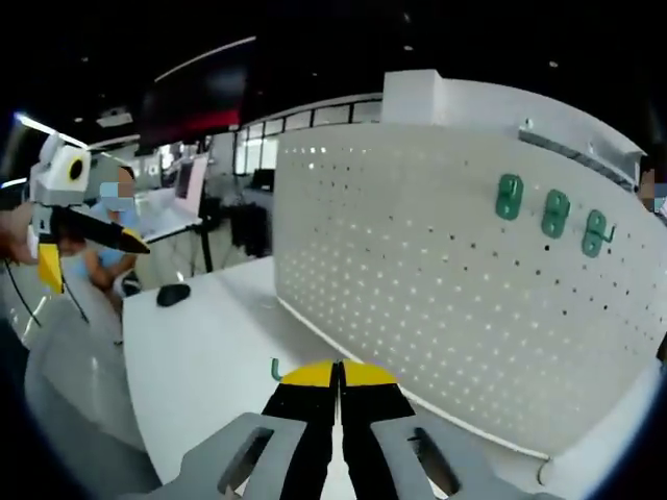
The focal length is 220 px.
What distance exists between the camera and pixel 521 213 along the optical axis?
0.151 metres

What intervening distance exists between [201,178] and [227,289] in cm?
42.9

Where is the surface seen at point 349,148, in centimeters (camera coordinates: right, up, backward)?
(1.6, 14.8, -27.3)

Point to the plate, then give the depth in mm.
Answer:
(438, 302), 235 mm

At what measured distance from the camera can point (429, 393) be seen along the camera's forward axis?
26.4 centimetres

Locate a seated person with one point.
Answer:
(114,256)

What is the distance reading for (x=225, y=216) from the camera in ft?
11.988

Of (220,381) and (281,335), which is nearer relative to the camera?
(220,381)

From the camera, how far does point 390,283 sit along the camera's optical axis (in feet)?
0.916

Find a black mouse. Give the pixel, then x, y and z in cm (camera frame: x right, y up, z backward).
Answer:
(173, 295), at (-39.7, -9.0, -42.4)

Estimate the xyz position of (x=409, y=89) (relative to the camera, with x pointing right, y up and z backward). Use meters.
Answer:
(0.893, 2.113, -2.056)

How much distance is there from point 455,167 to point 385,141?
92 millimetres

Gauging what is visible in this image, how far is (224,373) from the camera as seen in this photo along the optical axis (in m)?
0.294

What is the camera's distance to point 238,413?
0.234m

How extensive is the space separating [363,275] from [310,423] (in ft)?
0.850

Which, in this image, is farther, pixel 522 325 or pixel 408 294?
pixel 408 294

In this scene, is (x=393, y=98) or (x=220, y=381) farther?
(x=393, y=98)

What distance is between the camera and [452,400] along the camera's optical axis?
236 mm

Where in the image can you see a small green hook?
(275, 369)

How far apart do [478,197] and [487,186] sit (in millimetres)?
14

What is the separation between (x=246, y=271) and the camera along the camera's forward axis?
62.4cm
